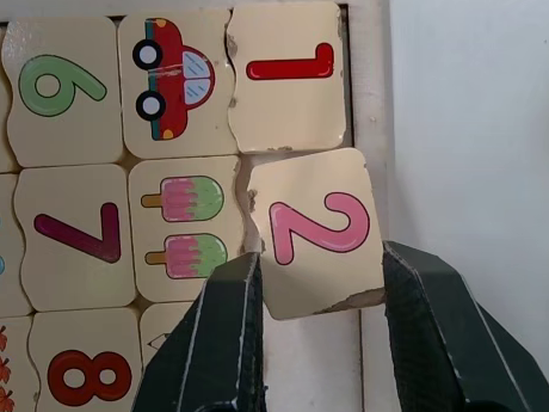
Let me know the depth of the spot at pixel (127, 394). (in centimeters) Roughly is fine. Leave out the unit.
12
Which is the far one, the spot at pixel (451, 240) or the spot at pixel (400, 319)?
spot at pixel (451, 240)
Find the distance between the spot at pixel (442, 79) and the camera. (in centimeters) Roughly is fine. Leave out the unit.
12
Tell me the distance from the viewpoint to the spot at pixel (135, 28). (in centimeters) Roughly is fine. Leave out the unit.
12
Tell me the distance from the camera to the spot at pixel (343, 100). (in centimeters) Roughly is fine. Leave out the unit.
12
How far is the spot at pixel (123, 361) from where the picture was taken in centimeters? Roughly is fine. Leave out the unit.
12
Please estimate how far the spot at pixel (442, 79) lies from the spot at pixel (343, 100). (in centimeters) Roughly is fine. Leave out the unit.
3
Estimate how far the spot at pixel (123, 361) lies from the spot at pixel (400, 319) in the physical scene. (in centimeters) Roughly is fine. Leave out the unit.
7
